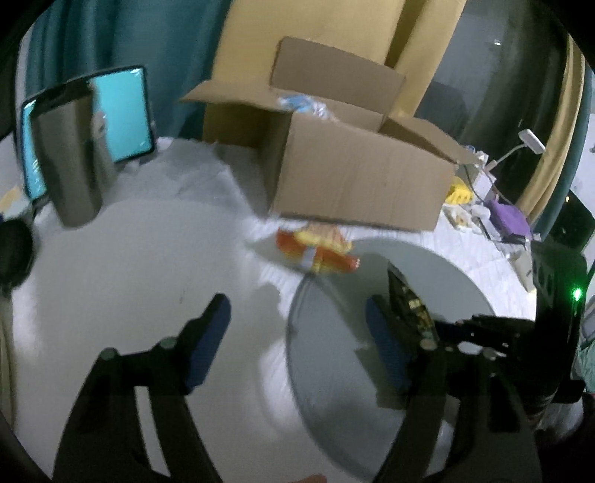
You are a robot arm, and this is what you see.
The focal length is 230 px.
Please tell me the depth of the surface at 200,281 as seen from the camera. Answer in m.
0.187 m

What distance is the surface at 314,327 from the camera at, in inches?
7.2 in

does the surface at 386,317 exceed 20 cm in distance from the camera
no

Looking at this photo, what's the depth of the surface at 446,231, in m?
0.370 m

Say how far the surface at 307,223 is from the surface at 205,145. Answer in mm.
238 mm

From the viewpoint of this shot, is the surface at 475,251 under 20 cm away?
no

